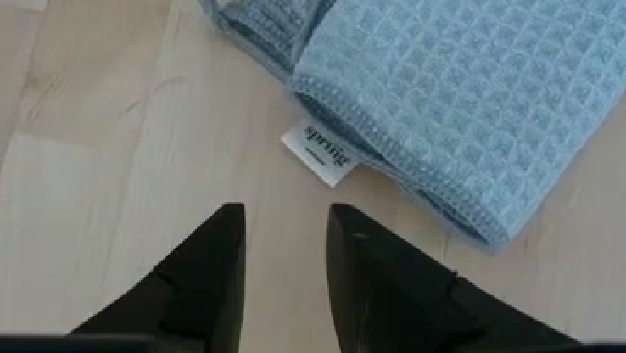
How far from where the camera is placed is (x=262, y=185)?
0.188 meters

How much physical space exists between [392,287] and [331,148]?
0.120 m

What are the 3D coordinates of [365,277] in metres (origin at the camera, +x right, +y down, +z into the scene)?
(0.007, 0.015, 0.083)

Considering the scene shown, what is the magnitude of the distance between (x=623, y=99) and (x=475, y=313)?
0.543 feet

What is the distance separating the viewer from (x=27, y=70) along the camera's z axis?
18.7cm

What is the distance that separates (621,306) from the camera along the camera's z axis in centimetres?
19.2

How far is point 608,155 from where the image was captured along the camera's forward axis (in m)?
0.198

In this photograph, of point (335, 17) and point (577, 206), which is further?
point (577, 206)

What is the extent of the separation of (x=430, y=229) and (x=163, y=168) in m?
0.092

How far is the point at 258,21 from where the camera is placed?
18.9 centimetres

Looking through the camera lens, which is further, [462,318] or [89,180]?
[89,180]

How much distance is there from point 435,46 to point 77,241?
0.440 feet

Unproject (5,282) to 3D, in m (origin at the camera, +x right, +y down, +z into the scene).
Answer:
(-0.105, 0.037, 0.178)

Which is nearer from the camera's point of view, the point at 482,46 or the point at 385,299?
the point at 385,299

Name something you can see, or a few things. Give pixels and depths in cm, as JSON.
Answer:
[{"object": "folded grey towel", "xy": [506, 14], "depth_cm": 18.4}]

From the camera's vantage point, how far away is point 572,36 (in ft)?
0.597

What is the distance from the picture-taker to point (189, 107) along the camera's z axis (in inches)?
7.46

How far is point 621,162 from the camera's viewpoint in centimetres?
19.8
